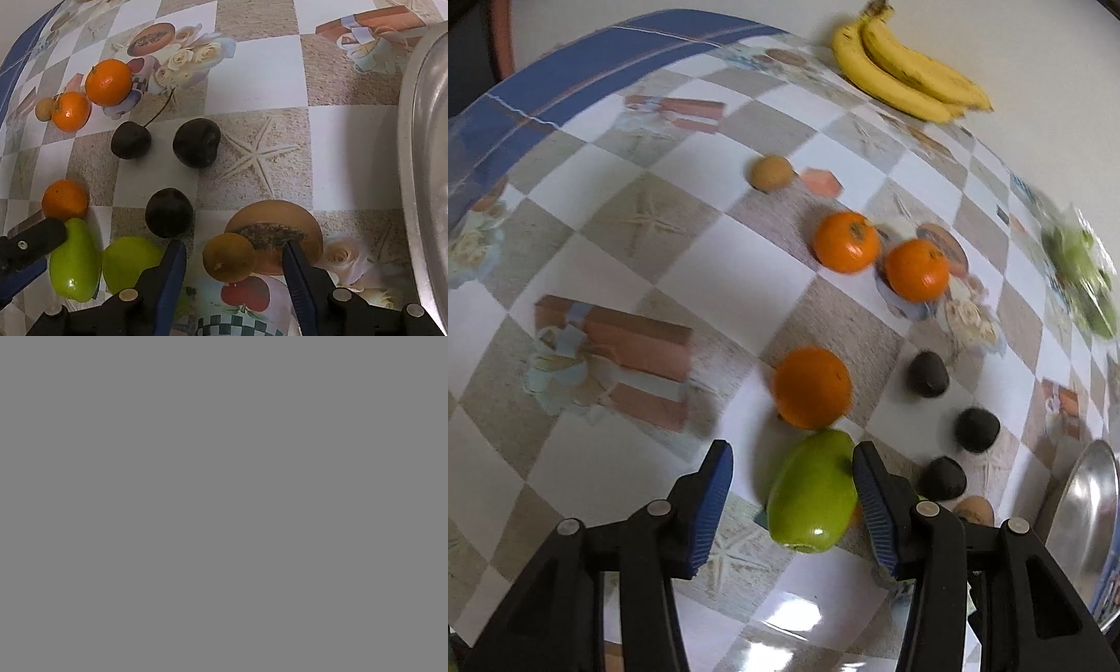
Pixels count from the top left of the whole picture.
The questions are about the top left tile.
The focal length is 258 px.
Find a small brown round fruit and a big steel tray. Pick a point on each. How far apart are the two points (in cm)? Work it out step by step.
Small brown round fruit: pixel (228, 256), depth ≈ 11.3 cm
Big steel tray: pixel (413, 153), depth ≈ 9.2 cm
Gap across the image ≈ 9.3 cm
Depth gap = 11.3 − 9.2 = 2.1 cm
Distance = √(gap across the image² + depth gap²) = √(9.3² + 2.1²) = 9.5 cm
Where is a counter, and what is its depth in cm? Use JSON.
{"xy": [257, 18], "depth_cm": 17.2}
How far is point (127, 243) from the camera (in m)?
0.124
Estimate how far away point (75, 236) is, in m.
0.139
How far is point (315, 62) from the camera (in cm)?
14.8
